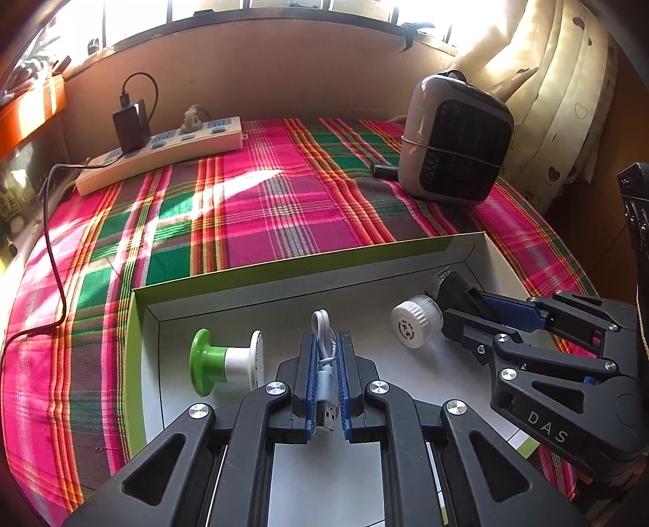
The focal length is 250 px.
Euclidean distance the spot at x=495, y=154 to the green-and-white spool @ x=225, y=361: 27.9 centimetres.
the green-and-white spool @ x=225, y=361 depth: 10.0 centimetres.
camera range to the small white-capped bottle @ x=416, y=322: 12.4 centimetres.
camera distance difference the plaid-covered table @ x=264, y=211 vs the white box @ x=312, y=280: 5.7 centimetres.
closer to camera (the spot at x=441, y=275 vs the spot at x=312, y=166): The spot at x=441, y=275.
range the spot at x=441, y=275 to the plaid-covered table @ x=264, y=211: 14.7 centimetres.
